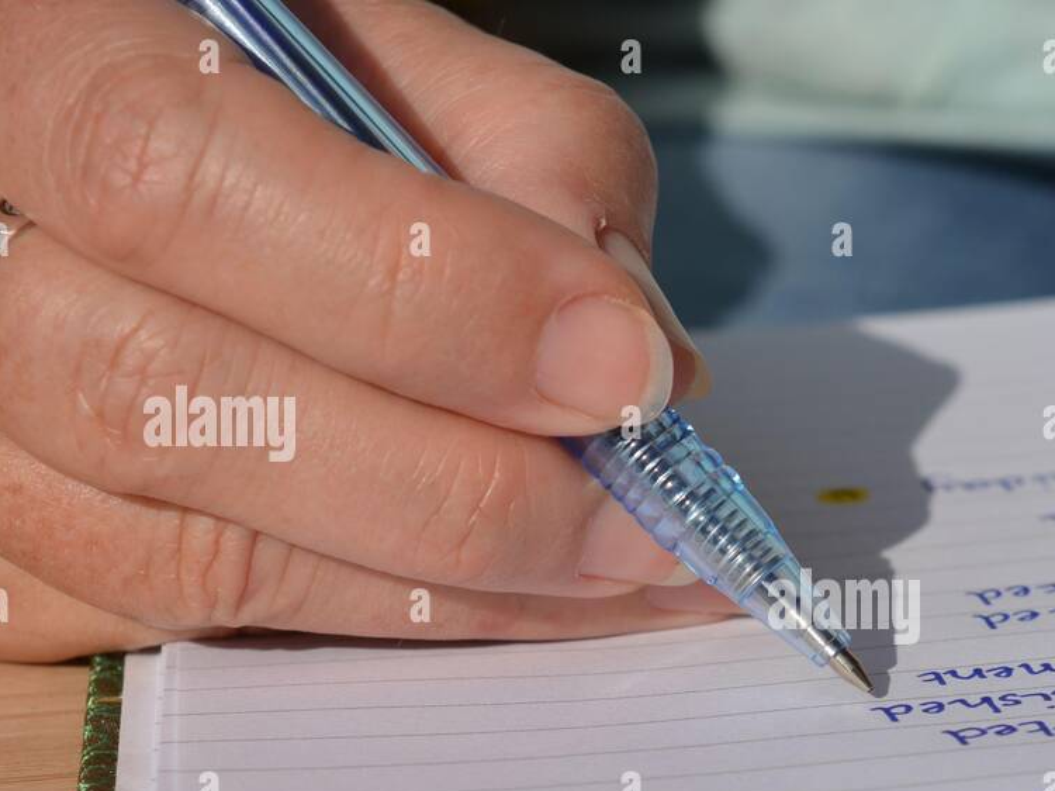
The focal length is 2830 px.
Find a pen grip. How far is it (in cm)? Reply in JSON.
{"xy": [689, 503], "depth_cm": 26.9}
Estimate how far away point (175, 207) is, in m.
0.254
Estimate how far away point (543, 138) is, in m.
0.280
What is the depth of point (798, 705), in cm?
26.4
